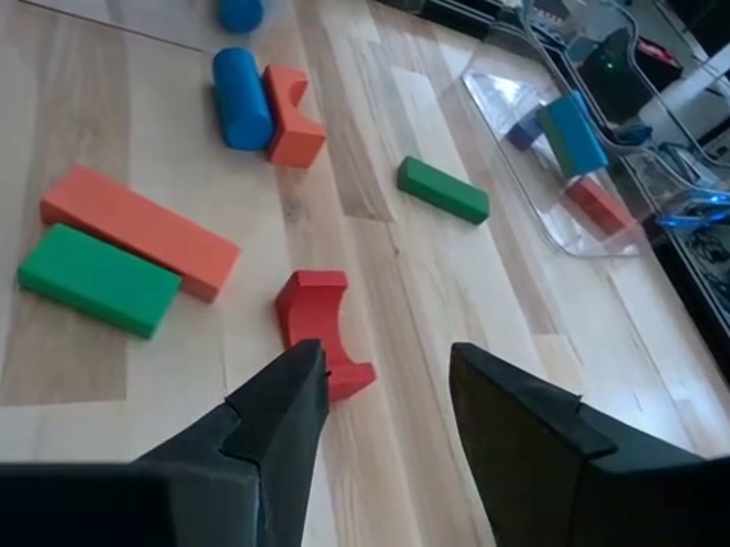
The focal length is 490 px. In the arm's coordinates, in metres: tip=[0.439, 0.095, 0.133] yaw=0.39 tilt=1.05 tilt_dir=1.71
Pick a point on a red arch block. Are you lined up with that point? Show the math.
Red arch block: at (309, 298)
Spot straight below the gripper: (239, 492)
Gap right in the picture ~ 0.018 m
Gap up in the picture ~ 0.090 m
Picture right, in the arm's axes = (cos(yaw), sin(yaw)) = (cos(0.39), sin(0.39)) = (0.925, 0.380)
Picture up, in the arm's axes = (-sin(yaw), cos(yaw)) = (-0.380, 0.925)
Move = gap right * picture right + gap up * picture up = 0.018 * (0.925, 0.380) + 0.090 * (-0.380, 0.925) = (-0.018, 0.090) m
Goal = tip + move = (0.439, 0.095) + (-0.018, 0.090) = (0.421, 0.185) m
Distance to move = sqrt((-0.018)**2 + 0.090**2) = 0.092 m
Lined up (within 0.02 m)? 0.092 >= 0.02, so no
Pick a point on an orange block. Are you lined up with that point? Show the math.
Orange block: at (88, 202)
Spot straight below the gripper: (239, 492)
Gap right in the picture ~ -0.093 m
Gap up in the picture ~ 0.114 m
Picture right, in the arm's axes = (cos(yaw), sin(yaw)) = (cos(0.39), sin(0.39)) = (0.925, 0.380)
Picture up, in the arm's axes = (-sin(yaw), cos(yaw)) = (-0.380, 0.925)
Move = gap right * picture right + gap up * picture up = -0.093 * (0.925, 0.380) + 0.114 * (-0.380, 0.925) = (-0.129, 0.070) m
Goal = tip + move = (0.439, 0.095) + (-0.129, 0.070) = (0.310, 0.165) m
Distance to move = sqrt((-0.129)**2 + 0.070**2) = 0.147 m
Lined up (within 0.02 m)? 0.147 >= 0.02, so no
